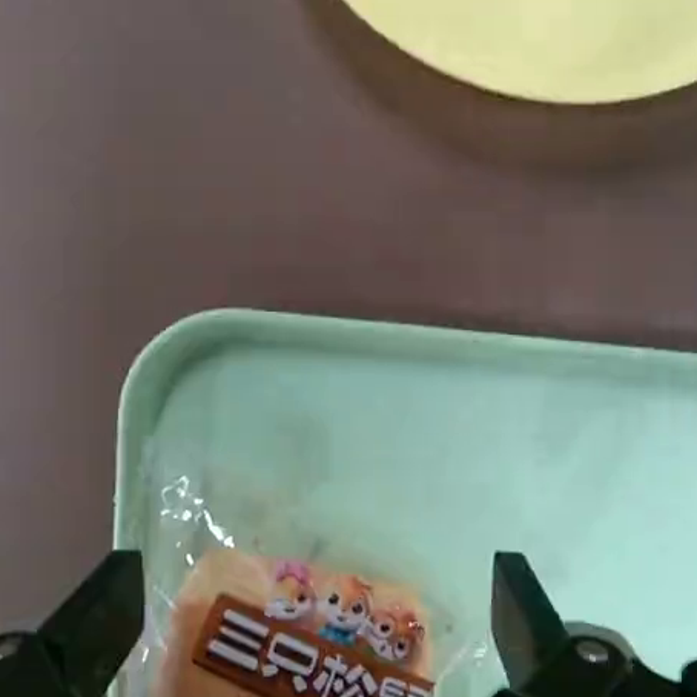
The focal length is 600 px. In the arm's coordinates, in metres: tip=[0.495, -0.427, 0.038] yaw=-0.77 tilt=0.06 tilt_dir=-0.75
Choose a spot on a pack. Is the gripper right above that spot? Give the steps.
Pack: pixel (312, 650)
Going straight down, the gripper lands at: (321, 560)
Gap right in the picture ≈ -0.002 m
Gap up in the picture ≈ -0.017 m
Picture right, in the arm's axes = (cos(yaw), sin(yaw)) = (cos(-0.77), sin(-0.77)) = (0.718, -0.696)
Picture up, in the arm's axes = (-sin(yaw), cos(yaw)) = (0.696, 0.718)
Move = gap right × picture right + gap up × picture up = -0.002 × (0.718, -0.696) + (-0.017) × (0.696, 0.718) = (-0.013, -0.011) m
Target = tip + move = (0.495, -0.427) + (-0.013, -0.011) = (0.482, -0.438) m
Length of the move = √((-0.013)² + (-0.011)²) = 0.017 m
Lined up (within 0.02 m)? 0.017 < 0.02, so yes
